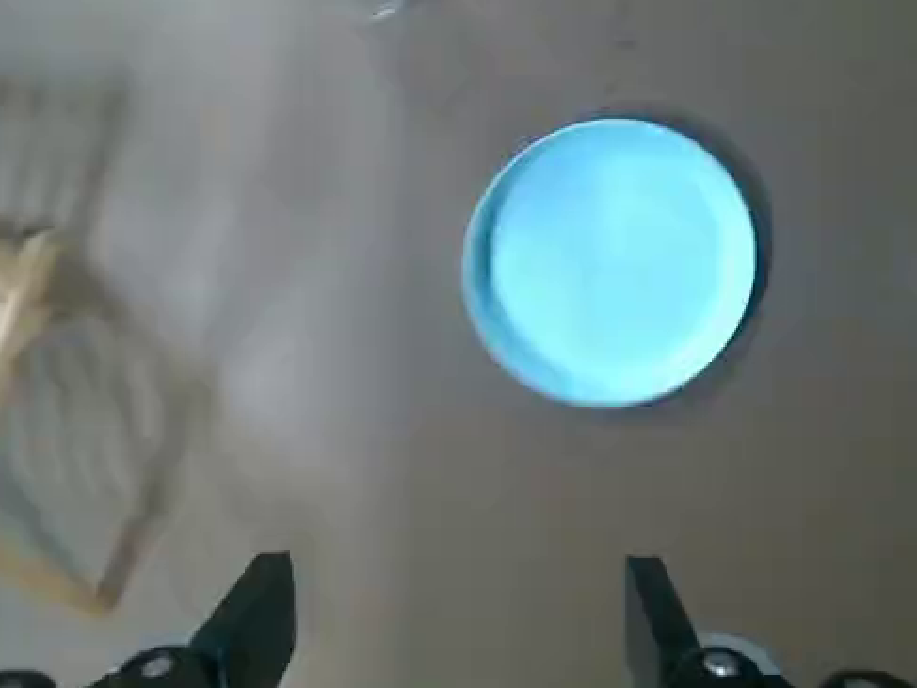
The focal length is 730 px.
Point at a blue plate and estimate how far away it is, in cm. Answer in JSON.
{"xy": [611, 242], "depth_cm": 48.0}
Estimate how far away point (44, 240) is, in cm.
48.0
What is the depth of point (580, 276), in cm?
48.6
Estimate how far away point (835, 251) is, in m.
0.48
